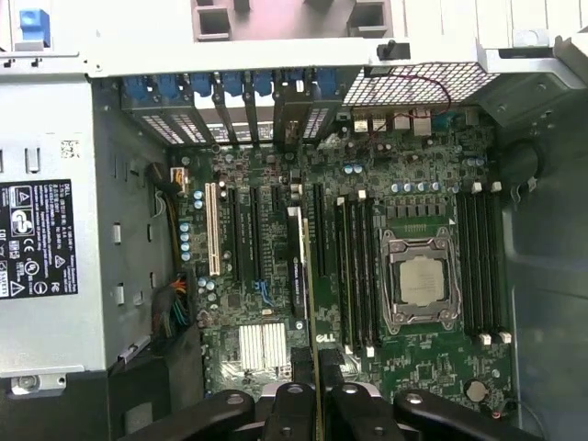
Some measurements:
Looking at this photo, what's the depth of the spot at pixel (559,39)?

228 mm

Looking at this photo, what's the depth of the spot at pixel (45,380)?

199 mm

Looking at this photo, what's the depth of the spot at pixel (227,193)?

350 mm

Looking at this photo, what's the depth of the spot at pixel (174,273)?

337 mm

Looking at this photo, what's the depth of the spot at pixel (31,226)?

199 mm

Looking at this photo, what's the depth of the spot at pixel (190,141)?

335 mm

